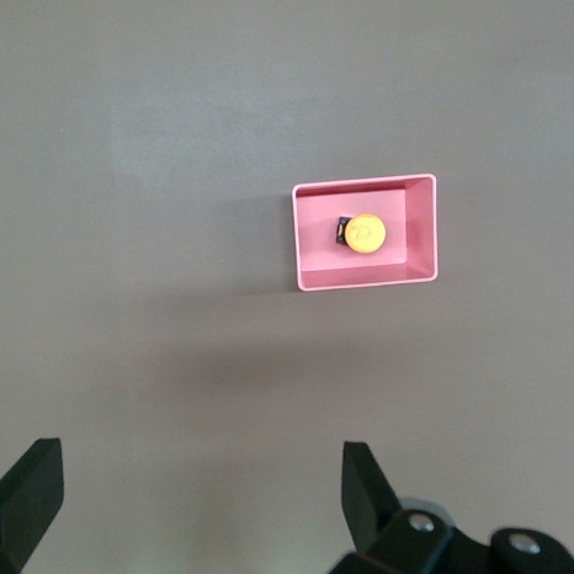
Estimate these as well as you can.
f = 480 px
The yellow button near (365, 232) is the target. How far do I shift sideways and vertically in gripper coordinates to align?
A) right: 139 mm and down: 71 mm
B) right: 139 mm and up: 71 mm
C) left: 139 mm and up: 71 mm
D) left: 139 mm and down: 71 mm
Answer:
B
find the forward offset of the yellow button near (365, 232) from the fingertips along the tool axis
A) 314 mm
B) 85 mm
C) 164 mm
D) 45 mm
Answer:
A
